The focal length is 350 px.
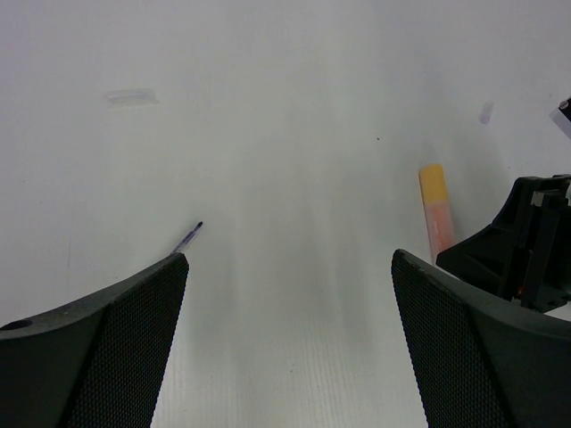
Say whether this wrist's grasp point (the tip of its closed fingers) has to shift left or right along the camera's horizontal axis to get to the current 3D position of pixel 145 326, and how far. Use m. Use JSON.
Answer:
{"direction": "left", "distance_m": 0.044}

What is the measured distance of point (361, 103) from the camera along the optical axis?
0.391 m

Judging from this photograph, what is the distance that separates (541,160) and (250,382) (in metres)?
0.421

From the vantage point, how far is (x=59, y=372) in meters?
0.069

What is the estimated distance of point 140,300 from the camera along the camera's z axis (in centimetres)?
10.5

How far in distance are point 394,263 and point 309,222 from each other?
188 millimetres

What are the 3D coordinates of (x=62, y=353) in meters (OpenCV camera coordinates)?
(-0.046, 0.028, 0.070)

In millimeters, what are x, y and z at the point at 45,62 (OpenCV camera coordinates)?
(-229, -143, 324)

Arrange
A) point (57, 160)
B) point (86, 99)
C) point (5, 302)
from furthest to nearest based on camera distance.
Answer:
point (86, 99)
point (57, 160)
point (5, 302)

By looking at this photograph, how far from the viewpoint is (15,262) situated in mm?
268

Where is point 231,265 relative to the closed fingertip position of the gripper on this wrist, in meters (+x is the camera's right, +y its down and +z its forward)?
(-0.049, 0.024, 0.154)

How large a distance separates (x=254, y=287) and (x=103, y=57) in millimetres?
267

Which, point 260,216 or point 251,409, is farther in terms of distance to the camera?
point 260,216

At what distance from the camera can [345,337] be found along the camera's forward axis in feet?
1.001

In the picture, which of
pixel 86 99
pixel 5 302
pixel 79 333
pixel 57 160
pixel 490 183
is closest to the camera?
pixel 79 333

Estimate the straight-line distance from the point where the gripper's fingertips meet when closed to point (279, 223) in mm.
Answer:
176

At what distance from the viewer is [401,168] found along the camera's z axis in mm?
375

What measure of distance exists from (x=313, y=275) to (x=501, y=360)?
0.248 m

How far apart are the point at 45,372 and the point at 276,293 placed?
244 millimetres

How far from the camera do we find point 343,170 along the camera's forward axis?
35.8 centimetres

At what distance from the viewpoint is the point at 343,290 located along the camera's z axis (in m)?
0.318

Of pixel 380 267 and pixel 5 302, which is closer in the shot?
pixel 5 302

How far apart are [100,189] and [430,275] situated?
0.283 meters

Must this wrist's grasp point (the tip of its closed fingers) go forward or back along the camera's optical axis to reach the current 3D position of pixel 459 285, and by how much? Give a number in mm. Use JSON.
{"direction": "back", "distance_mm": 46}

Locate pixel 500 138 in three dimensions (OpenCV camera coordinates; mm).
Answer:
(256, -94, 422)

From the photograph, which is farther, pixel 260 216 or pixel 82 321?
pixel 260 216

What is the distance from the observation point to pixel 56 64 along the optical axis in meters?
0.326
